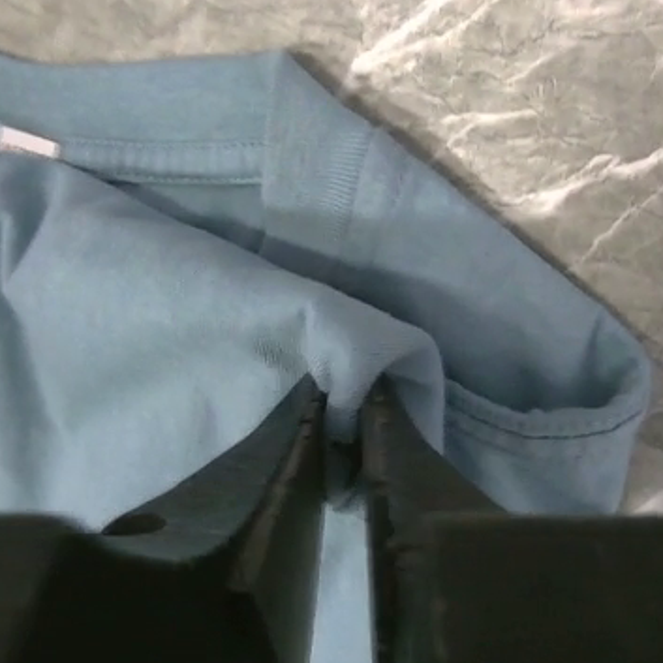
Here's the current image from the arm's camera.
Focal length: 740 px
Operator: Give the along-axis distance from the fingertip plane to the cloth at pixel column 0, row 329. Measure in inches. Use a full sentence.
Robot: For the fingertips to be even with the cloth at pixel column 0, row 329, the arm must advance 1.2 inches.
Operator: Which way must you shift to be aligned with the cloth at pixel column 0, row 329: left or right? Use a full sentence.
Robot: To bring the tool in line with the cloth at pixel column 0, row 329, nudge it left.
